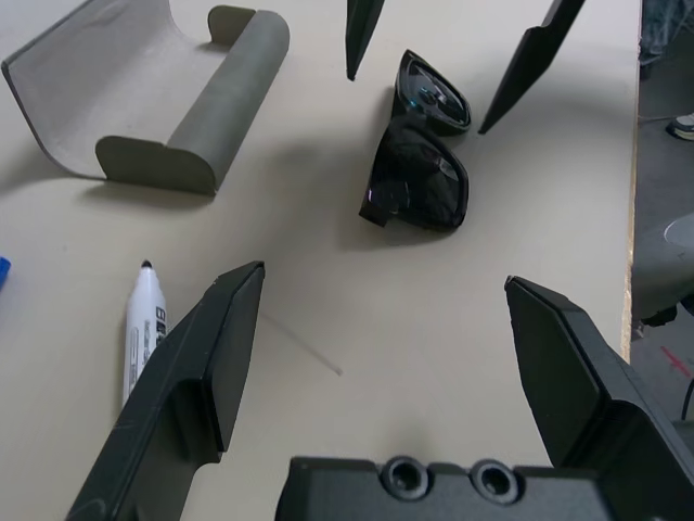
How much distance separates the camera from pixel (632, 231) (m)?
That's 0.218 m.
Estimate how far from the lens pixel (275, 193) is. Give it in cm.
Roughly 21.7 cm from the viewpoint.
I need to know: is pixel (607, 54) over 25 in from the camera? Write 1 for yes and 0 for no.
0
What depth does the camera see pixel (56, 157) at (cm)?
Roughly 21.1 cm.
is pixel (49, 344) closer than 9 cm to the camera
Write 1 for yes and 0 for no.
0
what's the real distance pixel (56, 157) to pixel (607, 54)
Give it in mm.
Close to 395 mm.
